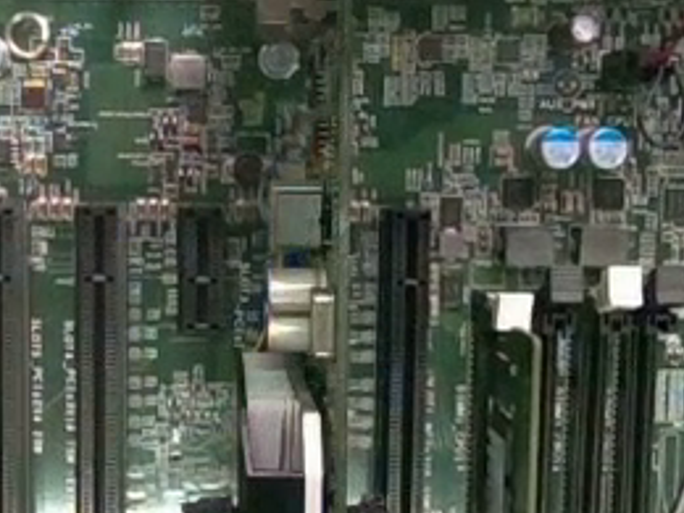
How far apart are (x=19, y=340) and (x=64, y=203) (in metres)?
0.029

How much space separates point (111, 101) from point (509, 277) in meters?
0.089

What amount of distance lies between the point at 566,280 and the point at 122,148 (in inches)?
3.58

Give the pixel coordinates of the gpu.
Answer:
[285, 464]

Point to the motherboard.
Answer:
(559, 359)

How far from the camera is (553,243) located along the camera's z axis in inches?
8.55

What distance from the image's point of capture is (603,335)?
0.212 meters

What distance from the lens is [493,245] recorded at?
217mm

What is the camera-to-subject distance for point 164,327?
0.694 feet

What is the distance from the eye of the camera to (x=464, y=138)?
214 mm

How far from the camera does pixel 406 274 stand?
0.212 m

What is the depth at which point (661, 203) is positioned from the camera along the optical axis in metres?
0.219

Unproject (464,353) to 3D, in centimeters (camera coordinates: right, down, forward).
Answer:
(2.5, 2.0, 21.8)

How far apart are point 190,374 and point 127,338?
0.015 meters

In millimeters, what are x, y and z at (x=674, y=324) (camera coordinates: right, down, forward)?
(68, 14, 222)

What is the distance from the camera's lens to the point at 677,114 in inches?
8.53
